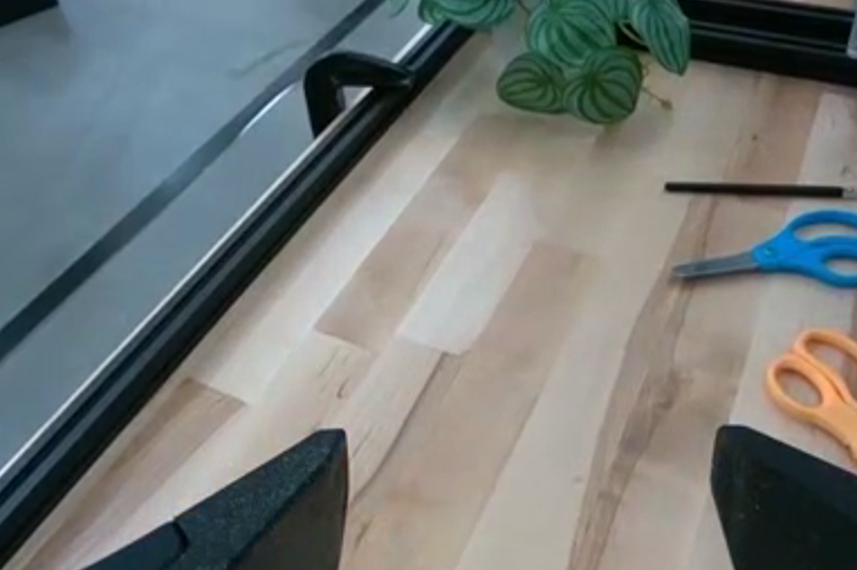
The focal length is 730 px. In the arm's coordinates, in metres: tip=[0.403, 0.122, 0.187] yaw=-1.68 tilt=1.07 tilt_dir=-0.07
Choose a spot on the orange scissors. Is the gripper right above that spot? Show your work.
Orange scissors: pixel (851, 420)
Going straight down, the gripper lands: below the image
Gap right in the image: about 0.153 m
Gap up in the image: about 0.131 m
Image right, in the arm's axes = (cos(yaw), sin(yaw)) = (cos(-1.68), sin(-1.68)) = (-0.109, -0.994)
Image up, in the arm's axes = (-sin(yaw), cos(yaw)) = (0.994, -0.109)
Move = gap right * image right + gap up * image up = 0.153 * (-0.109, -0.994) + 0.131 * (0.994, -0.109) = (0.114, -0.166) m
New position = tip + move = (0.403, 0.122) + (0.114, -0.166) = (0.517, -0.044) m
Length of the move = sqrt(0.114^2 + (-0.166)^2) = 0.201 m
Lined up (within 0.02 m)? 0.201 >= 0.02, so no
